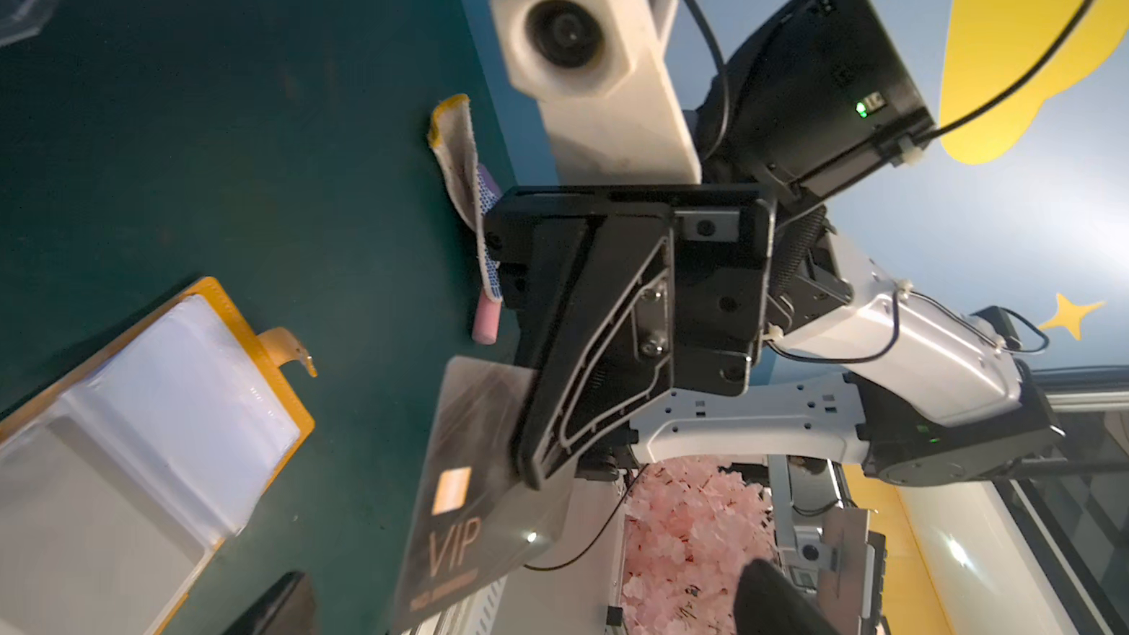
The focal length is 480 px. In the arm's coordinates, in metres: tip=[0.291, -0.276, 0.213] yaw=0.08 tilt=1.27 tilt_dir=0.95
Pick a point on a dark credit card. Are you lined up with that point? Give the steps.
Dark credit card: pixel (468, 507)
Spot straight below the gripper: (421, 589)
Offset right in the picture ≈ 0.007 m
Offset up in the picture ≈ 0.015 m
Picture right, in the arm's axes = (cos(yaw), sin(yaw)) = (cos(0.08), sin(0.08)) = (0.997, 0.080)
Picture up, in the arm's axes = (-sin(yaw), cos(yaw)) = (-0.080, 0.997)
Move = offset right · picture right + offset up · picture up = 0.007 · (0.997, 0.080) + 0.015 · (-0.080, 0.997) = (0.006, 0.016) m
New position = tip + move = (0.291, -0.276) + (0.006, 0.016) = (0.297, -0.260) m
Distance to move = √(0.006² + 0.016²) = 0.017 m
Lined up (within 0.02 m)? 0.017 < 0.02, so yes
